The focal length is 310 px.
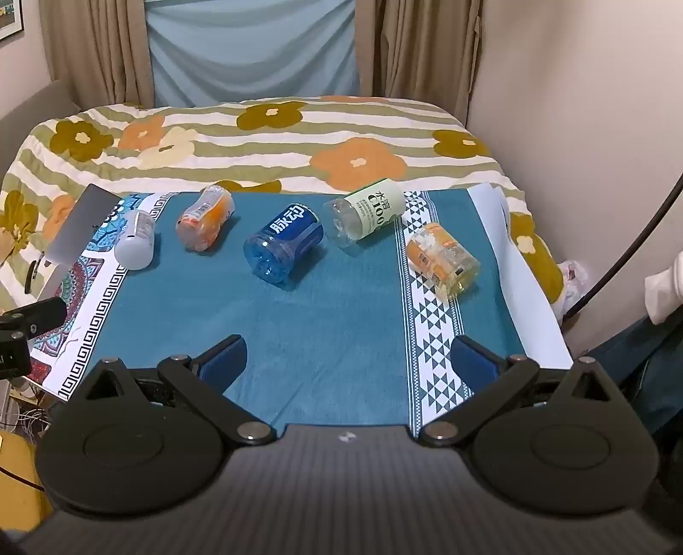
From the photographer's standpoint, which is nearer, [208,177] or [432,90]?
[208,177]

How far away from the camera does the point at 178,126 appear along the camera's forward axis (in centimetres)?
105.5

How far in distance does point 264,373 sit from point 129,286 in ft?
0.794

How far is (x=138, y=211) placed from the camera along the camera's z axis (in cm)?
39.0

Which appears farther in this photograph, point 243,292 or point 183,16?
point 183,16

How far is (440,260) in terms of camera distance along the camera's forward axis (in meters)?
0.347

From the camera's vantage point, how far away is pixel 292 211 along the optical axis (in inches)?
15.00

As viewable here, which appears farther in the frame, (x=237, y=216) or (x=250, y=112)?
(x=250, y=112)

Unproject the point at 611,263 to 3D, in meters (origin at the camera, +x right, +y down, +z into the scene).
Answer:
(0.669, 0.003, 0.593)

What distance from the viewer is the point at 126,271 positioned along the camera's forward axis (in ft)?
1.269

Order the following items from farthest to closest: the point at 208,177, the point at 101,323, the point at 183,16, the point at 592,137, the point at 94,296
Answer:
the point at 183,16, the point at 208,177, the point at 592,137, the point at 94,296, the point at 101,323

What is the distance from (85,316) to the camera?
0.331m

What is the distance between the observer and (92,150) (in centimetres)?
92.8

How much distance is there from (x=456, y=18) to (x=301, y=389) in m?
1.538

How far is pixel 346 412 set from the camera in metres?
0.282

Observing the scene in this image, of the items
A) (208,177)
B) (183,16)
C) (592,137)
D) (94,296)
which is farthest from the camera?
(183,16)

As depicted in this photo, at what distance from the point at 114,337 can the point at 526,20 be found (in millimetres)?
1377

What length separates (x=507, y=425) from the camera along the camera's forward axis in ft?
0.175

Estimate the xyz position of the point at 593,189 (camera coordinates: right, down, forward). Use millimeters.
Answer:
(659, -194, 641)

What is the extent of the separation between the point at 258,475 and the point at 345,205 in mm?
367

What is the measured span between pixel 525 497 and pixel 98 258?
57.0 centimetres

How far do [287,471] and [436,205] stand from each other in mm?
494

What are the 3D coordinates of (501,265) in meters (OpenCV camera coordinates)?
(0.199, 0.003, 0.372)
